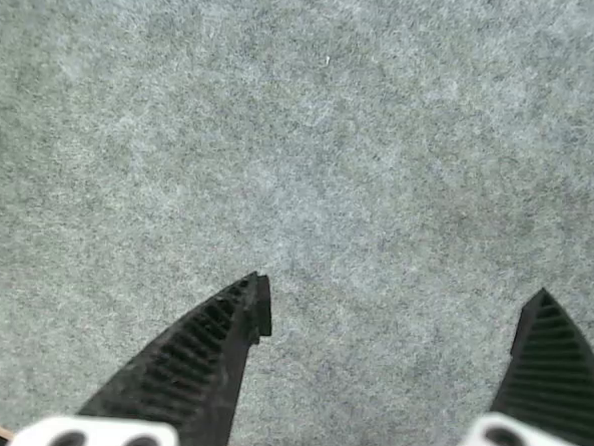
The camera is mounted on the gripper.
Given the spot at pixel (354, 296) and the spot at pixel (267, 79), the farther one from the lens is the spot at pixel (354, 296).
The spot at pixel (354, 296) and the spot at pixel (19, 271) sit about 6.4 inches from each other.
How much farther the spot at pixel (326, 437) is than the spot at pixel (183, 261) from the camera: 1.4 inches.
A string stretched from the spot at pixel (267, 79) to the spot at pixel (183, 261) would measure 3.7 inches.
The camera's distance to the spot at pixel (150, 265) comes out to 8.6 inches.
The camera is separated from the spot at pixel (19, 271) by 8.7 inches.
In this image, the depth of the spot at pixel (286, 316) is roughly 9.0 inches.
